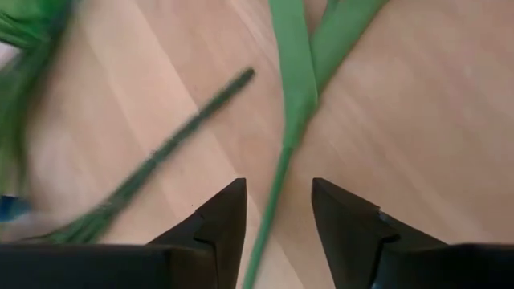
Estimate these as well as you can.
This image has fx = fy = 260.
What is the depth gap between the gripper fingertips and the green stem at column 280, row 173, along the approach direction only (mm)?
I'd say 17 millimeters.
